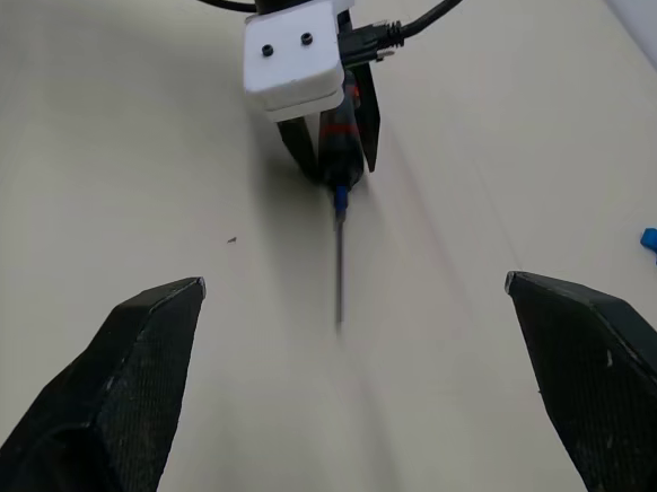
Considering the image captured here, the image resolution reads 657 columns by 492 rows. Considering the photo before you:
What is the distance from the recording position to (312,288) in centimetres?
28.2

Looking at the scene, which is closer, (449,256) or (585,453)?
(585,453)

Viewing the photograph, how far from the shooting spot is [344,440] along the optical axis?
24.3 cm

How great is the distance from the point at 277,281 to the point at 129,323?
207mm

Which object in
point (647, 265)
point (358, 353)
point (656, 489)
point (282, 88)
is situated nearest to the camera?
point (656, 489)

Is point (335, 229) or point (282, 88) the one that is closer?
point (282, 88)

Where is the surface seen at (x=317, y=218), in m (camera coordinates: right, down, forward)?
(-0.008, -0.019, 0.309)

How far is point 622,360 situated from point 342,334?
0.214 meters

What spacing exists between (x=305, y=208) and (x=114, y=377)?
255 mm

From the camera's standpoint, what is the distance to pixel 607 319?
0.233 ft

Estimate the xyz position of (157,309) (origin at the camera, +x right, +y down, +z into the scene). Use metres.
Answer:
(-0.029, 0.011, 0.075)

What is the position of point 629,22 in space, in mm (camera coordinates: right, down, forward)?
(424, -316, 634)

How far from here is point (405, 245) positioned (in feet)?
1.061

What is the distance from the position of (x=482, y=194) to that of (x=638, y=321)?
0.322 m

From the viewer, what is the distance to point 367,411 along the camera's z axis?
25.5 centimetres

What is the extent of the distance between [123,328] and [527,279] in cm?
8.0

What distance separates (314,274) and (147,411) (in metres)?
0.220

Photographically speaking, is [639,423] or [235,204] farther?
[235,204]

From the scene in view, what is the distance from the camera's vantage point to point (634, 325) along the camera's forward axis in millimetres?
70

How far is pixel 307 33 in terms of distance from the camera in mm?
192

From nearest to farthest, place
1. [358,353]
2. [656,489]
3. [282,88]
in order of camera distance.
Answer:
[656,489]
[282,88]
[358,353]

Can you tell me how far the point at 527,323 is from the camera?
9.4cm

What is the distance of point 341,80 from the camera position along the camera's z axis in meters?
0.191
